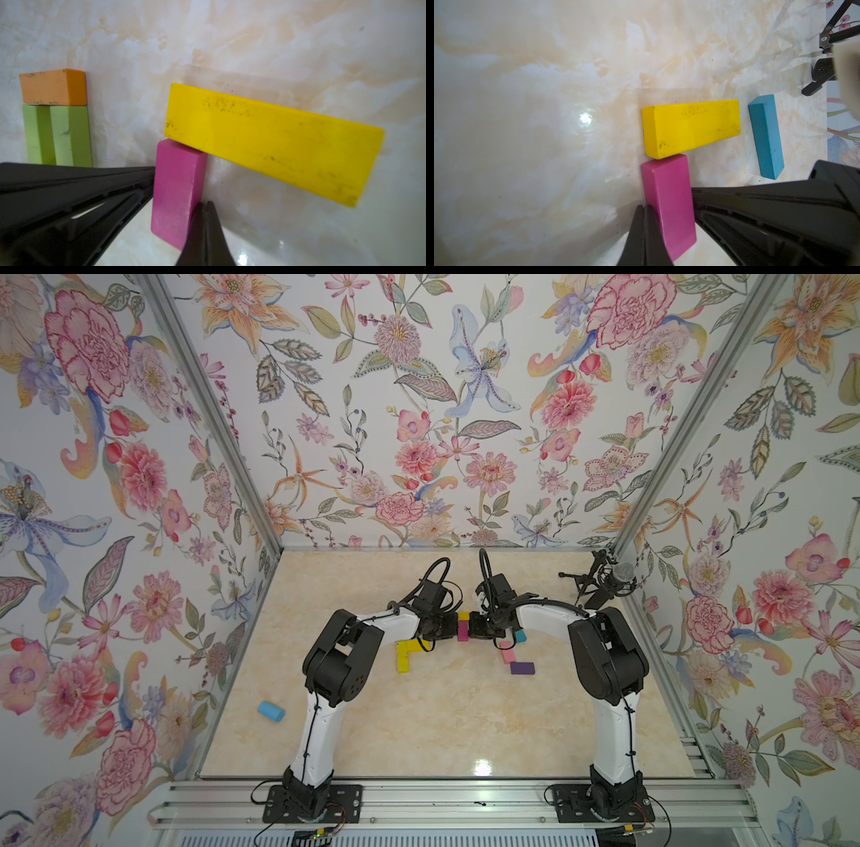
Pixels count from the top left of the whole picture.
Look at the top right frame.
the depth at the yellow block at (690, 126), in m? 0.098 metres.
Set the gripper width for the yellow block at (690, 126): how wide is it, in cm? 2.8 centimetres.
